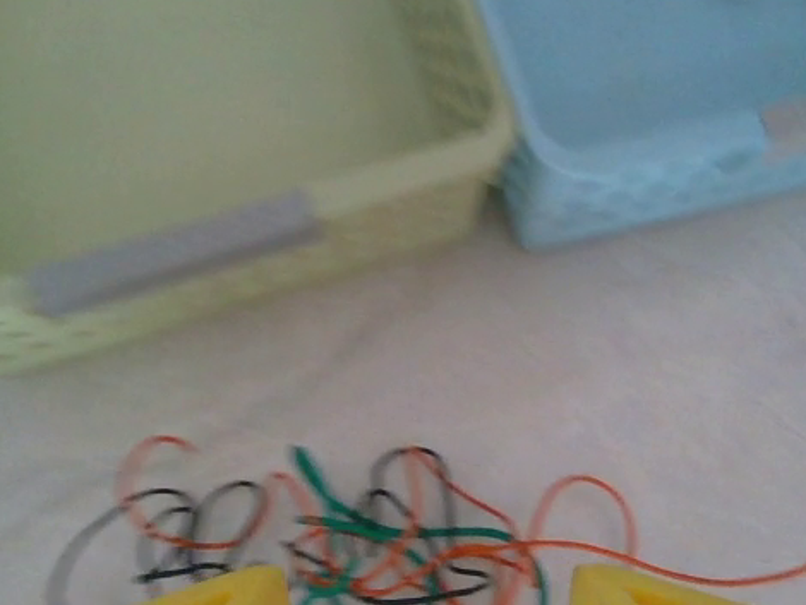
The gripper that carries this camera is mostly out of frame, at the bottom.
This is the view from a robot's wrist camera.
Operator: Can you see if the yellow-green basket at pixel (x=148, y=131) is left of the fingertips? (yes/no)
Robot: Yes.
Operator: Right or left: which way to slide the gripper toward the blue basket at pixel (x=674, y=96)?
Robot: right
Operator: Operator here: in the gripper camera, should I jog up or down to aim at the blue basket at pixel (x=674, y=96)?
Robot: up
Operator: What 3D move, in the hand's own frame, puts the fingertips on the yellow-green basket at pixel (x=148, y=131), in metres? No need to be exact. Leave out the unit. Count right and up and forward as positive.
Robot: (-0.11, 0.03, 0.22)
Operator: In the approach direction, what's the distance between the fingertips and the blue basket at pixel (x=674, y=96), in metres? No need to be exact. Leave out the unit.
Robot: 0.23
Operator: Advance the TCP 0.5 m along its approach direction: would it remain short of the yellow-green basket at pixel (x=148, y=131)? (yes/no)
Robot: No.
